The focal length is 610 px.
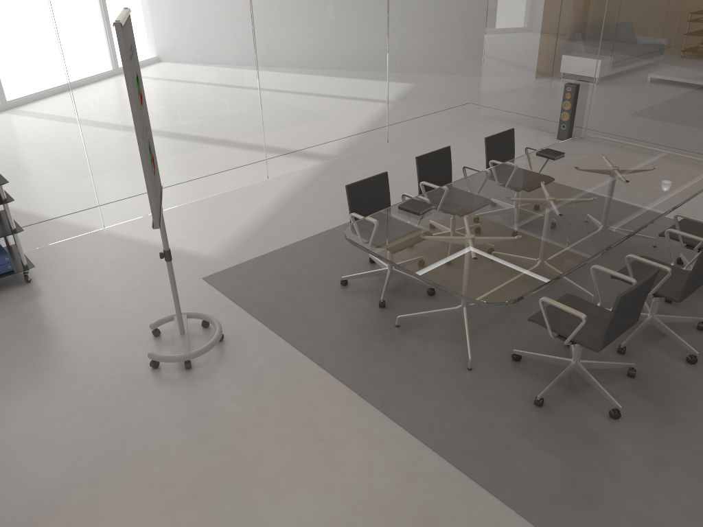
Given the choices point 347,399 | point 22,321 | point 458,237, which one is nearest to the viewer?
point 347,399

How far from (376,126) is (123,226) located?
3.41 meters

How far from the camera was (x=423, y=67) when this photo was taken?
788cm

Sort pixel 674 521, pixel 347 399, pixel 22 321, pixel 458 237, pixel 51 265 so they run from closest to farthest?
1. pixel 674 521
2. pixel 347 399
3. pixel 458 237
4. pixel 22 321
5. pixel 51 265

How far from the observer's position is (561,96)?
25.8 ft

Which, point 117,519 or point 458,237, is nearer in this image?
point 117,519

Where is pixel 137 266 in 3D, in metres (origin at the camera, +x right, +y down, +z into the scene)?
(-1.80, 0.03, 5.13)

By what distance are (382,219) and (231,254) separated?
5.68 feet

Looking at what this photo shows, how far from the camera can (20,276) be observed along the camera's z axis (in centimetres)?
502

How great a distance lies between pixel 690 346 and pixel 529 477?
1.56m

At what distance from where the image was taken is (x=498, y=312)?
4.38 meters

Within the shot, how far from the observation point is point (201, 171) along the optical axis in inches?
248

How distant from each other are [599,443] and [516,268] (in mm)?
1034

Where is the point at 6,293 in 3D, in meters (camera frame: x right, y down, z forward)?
(-2.71, 0.23, 4.79)

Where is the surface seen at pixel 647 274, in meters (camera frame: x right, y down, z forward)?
(1.93, 0.07, 3.98)

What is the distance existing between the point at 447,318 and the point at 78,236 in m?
3.55

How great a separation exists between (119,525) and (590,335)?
8.59 feet

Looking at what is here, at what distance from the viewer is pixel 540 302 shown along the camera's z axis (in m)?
3.36

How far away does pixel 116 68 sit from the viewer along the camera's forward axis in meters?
5.37

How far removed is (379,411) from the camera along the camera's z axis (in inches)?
138

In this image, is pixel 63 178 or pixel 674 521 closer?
pixel 674 521

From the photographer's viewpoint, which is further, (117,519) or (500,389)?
(500,389)

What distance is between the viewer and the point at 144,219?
597cm
